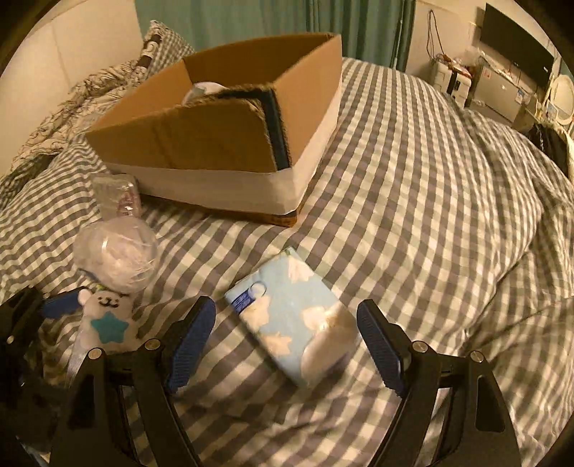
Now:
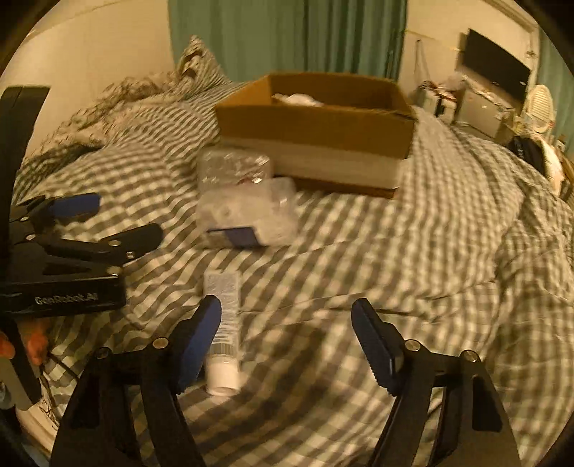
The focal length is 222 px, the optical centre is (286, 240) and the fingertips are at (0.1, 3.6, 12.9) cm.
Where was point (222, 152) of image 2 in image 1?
[103, 179]
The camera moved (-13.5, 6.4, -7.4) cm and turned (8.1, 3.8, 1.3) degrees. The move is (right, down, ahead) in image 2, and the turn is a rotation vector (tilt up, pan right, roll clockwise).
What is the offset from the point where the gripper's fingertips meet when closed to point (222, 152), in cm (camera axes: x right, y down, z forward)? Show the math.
Same point in image 1: (103, 179)
Lens distortion: too large to triangulate
Depth: about 23.8 cm
Right of the camera: about -7.5 cm
Down from the camera: about -10.3 cm
Offset = (right, down, depth) - fingertips = (-7.5, -10.3, 23.8) - (0.1, 3.6, 12.9) = (-7.6, -13.9, 10.9) cm
Between the fingers? no
